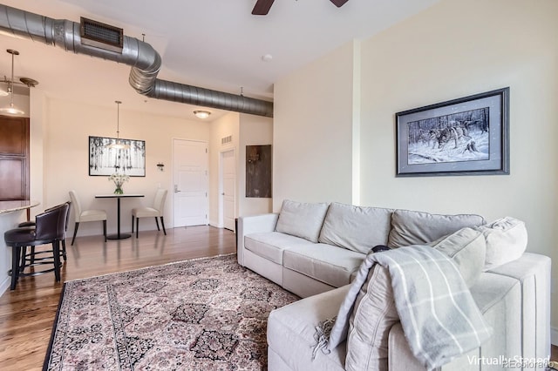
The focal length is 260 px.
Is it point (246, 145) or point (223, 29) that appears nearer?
point (223, 29)

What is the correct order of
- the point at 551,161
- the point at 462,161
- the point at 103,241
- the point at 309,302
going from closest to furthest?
the point at 309,302, the point at 551,161, the point at 462,161, the point at 103,241

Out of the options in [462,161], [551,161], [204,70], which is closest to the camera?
[551,161]

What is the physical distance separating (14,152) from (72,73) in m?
2.06

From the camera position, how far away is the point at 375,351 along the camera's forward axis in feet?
3.14

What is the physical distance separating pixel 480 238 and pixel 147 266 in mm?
3673

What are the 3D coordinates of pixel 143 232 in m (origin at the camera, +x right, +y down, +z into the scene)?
(-3.08, 1.08, 5.91)

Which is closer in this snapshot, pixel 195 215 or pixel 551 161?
pixel 551 161

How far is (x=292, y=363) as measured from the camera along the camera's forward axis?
123 cm

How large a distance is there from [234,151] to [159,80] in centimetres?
233

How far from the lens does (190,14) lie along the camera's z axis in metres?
2.65

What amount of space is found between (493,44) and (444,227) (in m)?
1.59

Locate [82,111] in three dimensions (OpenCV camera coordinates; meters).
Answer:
(-4.23, -1.58, 5.59)

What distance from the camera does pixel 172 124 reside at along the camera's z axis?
261 inches

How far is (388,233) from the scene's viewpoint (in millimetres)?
2475

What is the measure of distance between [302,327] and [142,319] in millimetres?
1632

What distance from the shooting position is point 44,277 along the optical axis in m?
3.15

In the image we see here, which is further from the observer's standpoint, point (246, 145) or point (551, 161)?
point (246, 145)

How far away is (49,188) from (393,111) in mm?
6471

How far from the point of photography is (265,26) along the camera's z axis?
9.39 ft

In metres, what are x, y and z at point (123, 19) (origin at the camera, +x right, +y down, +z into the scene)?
(-1.62, -1.73, 2.72)

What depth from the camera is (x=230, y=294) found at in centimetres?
266

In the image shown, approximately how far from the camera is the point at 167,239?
17.1 ft
